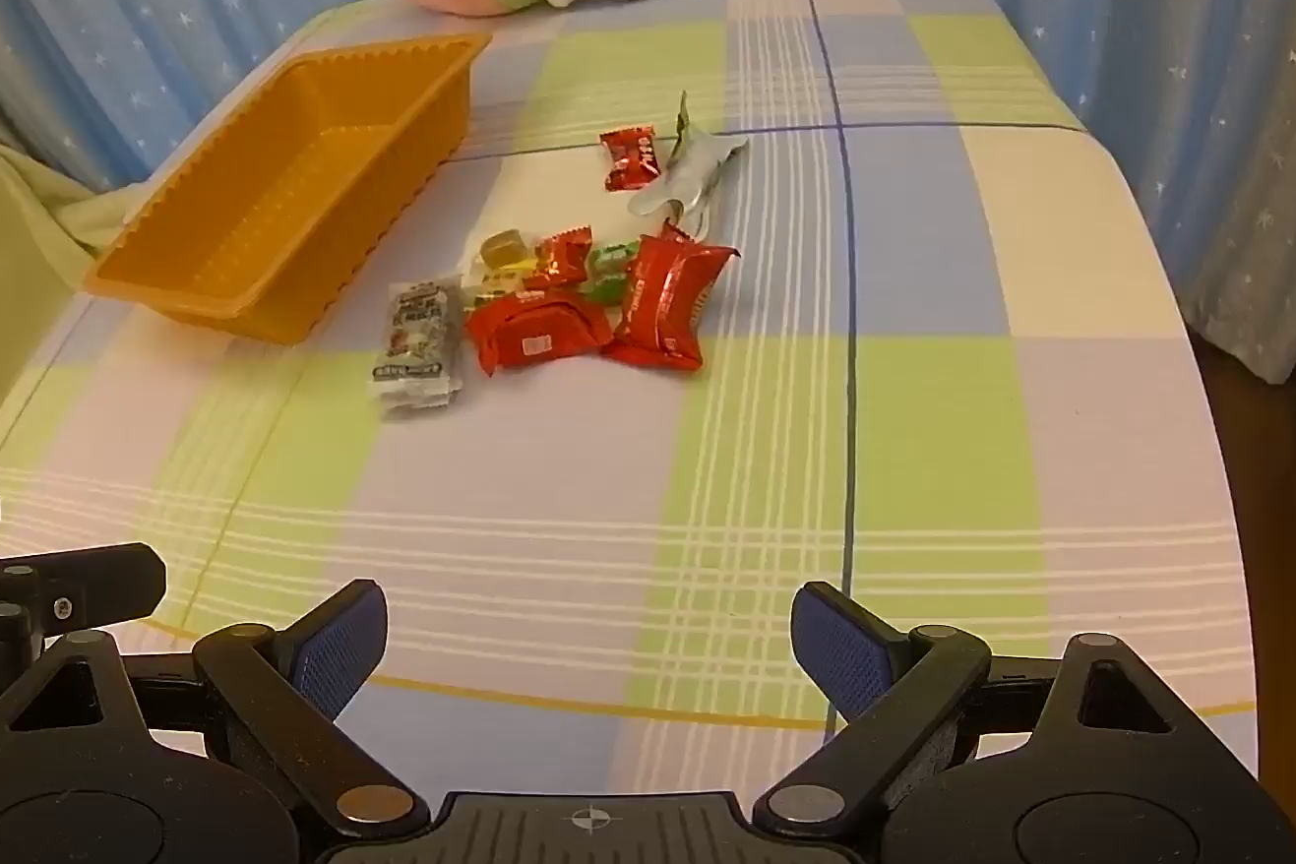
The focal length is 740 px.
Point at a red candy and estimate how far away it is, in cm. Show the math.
Location: (676, 269)
Endpoints: (649, 366), (692, 240)
Size in the image = sqrt((692 - 649)**2 + (366 - 240)**2) = 133 px
Actual size ~ 5.9 cm
Depth = focal length * actual size / size in the image = 740 * 5.9 / 133 = 32.8 cm
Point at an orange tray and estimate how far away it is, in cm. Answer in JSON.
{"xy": [282, 203], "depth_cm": 51.9}
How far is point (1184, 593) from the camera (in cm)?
20.3
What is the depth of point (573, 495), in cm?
30.3
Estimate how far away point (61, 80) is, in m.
1.038
